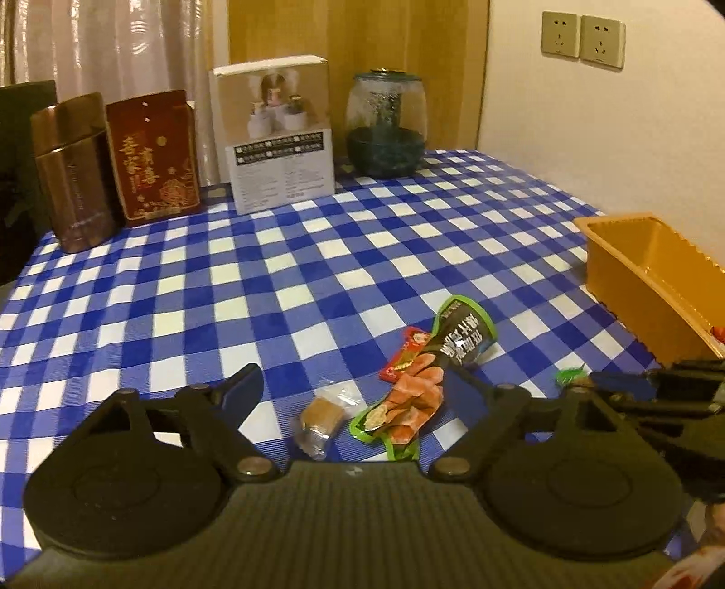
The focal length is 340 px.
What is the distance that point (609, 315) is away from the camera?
251 mm

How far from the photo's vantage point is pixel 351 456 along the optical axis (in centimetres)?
16.9

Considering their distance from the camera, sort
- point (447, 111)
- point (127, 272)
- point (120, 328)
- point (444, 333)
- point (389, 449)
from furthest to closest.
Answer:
point (447, 111) → point (127, 272) → point (120, 328) → point (444, 333) → point (389, 449)

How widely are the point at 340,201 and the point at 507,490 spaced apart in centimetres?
40.0

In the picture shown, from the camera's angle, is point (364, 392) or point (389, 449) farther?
point (364, 392)

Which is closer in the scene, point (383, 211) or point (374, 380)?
point (374, 380)

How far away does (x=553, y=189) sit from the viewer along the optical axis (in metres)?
0.500

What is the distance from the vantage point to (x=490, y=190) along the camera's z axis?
0.477 m

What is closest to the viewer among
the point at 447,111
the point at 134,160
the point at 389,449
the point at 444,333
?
the point at 389,449

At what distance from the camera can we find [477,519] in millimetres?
44

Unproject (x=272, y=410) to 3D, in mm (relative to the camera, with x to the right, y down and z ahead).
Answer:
(-49, 75, 190)

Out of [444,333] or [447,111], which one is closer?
[444,333]

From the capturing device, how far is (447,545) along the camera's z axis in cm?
3.9

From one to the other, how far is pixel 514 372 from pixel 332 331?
135 millimetres

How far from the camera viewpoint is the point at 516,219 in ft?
1.317

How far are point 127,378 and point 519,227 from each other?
43.6 centimetres

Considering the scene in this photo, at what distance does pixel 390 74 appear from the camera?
40.7 cm

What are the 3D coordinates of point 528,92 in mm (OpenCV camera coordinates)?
(332, -368, 501)

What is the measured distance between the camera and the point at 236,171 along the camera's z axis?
37.1 centimetres

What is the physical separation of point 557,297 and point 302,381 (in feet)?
0.779

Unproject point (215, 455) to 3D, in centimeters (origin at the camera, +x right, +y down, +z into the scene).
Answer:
(-3.0, 3.7, 6.2)

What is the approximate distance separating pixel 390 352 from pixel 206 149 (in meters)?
0.398

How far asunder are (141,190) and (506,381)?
1.444 ft
